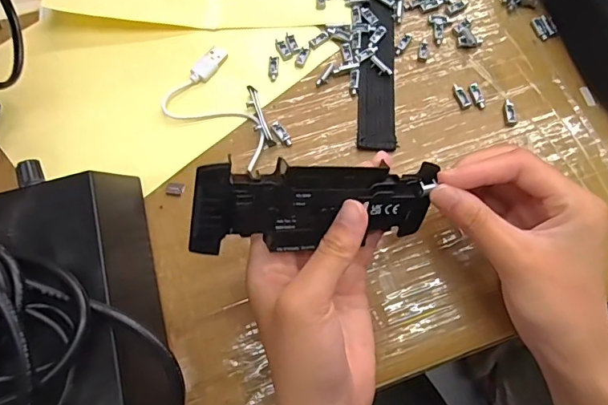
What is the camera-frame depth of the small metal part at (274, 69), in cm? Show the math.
Edges: (274, 56), (272, 82)
True size across the line of sight ≈ 1.8 cm
Apparent size = √((274 − 272)² + (82 − 56)²) = 26 px
Focal length ≈ 460 px
Distance from the camera = focal length × true size / apparent size = 460 × 1.8 / 26 = 31.8 cm
